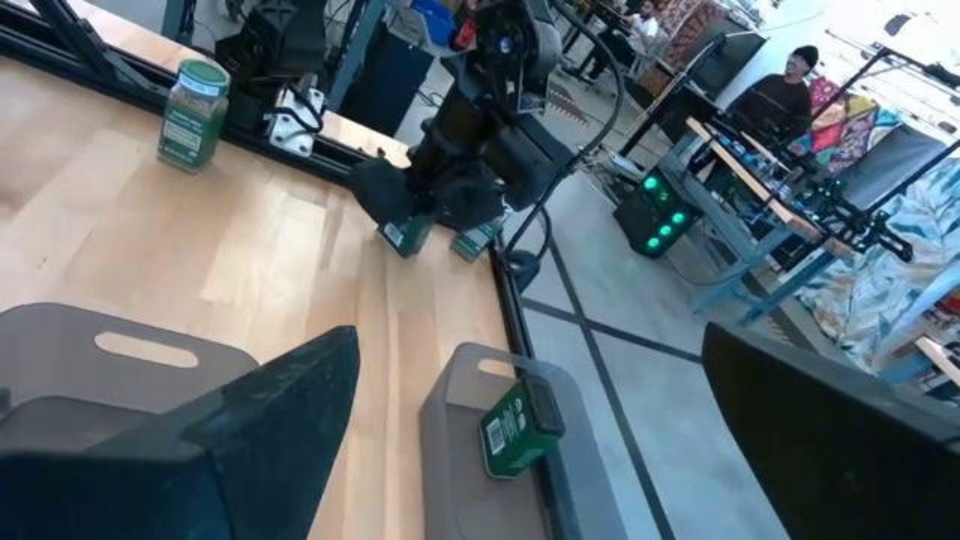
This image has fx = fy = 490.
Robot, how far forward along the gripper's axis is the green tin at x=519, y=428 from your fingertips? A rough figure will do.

25 centimeters or so.

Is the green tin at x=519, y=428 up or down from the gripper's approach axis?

Go down.

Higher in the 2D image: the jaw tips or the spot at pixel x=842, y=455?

In the 2D image, the jaw tips appear higher than the spot at pixel x=842, y=455.

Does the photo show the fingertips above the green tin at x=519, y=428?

Yes.

